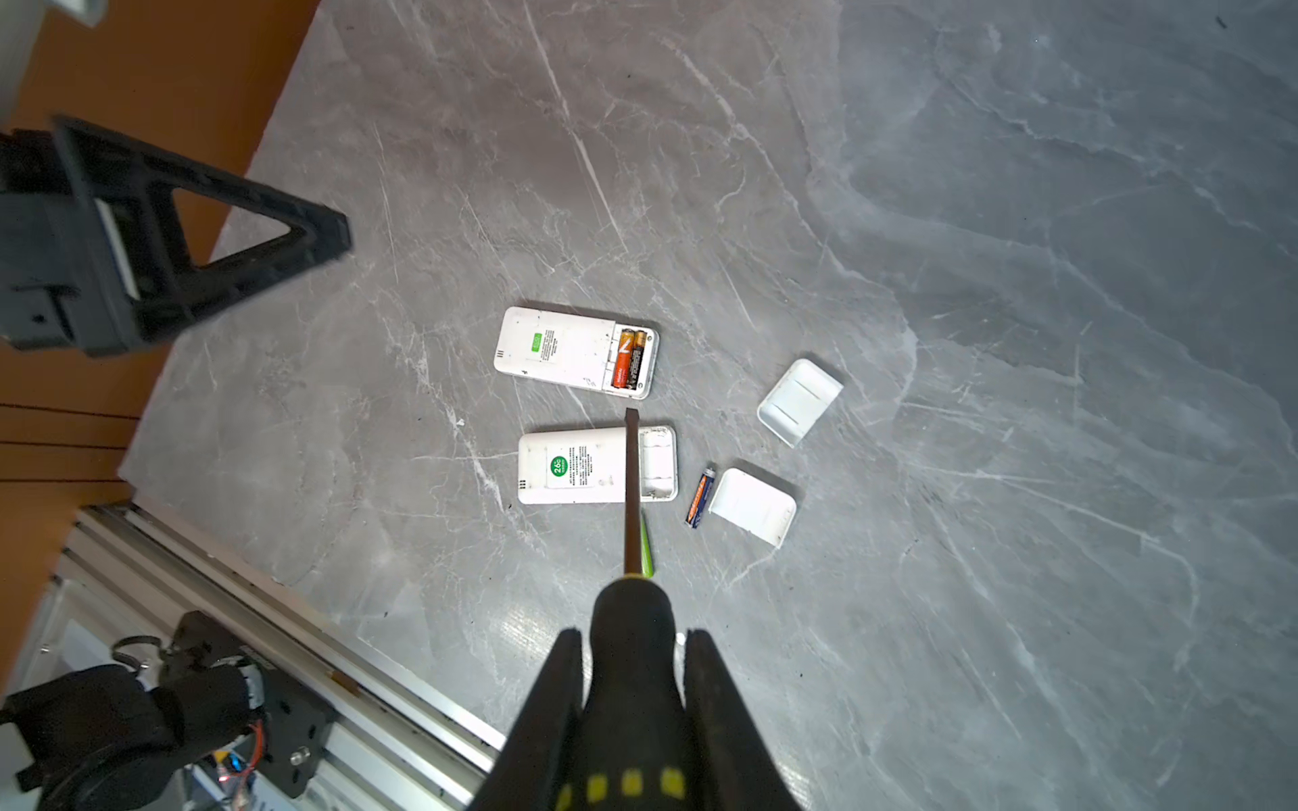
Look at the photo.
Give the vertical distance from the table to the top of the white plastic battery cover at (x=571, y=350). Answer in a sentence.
The top of the white plastic battery cover at (x=571, y=350) is 18 mm above the table.

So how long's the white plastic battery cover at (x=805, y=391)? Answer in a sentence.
At full length, the white plastic battery cover at (x=805, y=391) measures close to 56 mm.

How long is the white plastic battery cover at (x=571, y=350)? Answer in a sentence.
The maximum extent of the white plastic battery cover at (x=571, y=350) is roughly 138 mm.

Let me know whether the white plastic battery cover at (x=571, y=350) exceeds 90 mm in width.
nope

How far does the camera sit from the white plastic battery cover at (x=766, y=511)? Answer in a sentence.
The white plastic battery cover at (x=766, y=511) has a depth from the camera of 330 mm.

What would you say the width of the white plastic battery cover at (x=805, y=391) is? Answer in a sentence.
The white plastic battery cover at (x=805, y=391) has a width of 37 mm.

